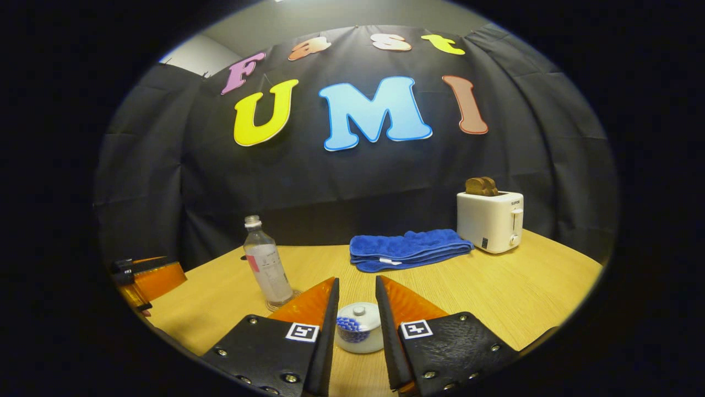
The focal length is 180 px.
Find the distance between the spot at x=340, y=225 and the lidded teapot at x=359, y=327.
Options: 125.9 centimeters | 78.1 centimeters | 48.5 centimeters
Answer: 48.5 centimeters
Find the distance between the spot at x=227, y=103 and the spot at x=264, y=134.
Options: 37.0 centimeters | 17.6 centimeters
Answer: 37.0 centimeters
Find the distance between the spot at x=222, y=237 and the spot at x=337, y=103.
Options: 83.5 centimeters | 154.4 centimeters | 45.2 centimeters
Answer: 83.5 centimeters
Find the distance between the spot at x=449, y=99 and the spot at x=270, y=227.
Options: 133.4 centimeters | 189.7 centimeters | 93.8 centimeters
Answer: 93.8 centimeters
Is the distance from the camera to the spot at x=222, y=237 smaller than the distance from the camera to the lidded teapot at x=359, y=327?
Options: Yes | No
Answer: No
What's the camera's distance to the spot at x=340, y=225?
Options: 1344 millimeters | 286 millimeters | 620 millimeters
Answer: 620 millimeters
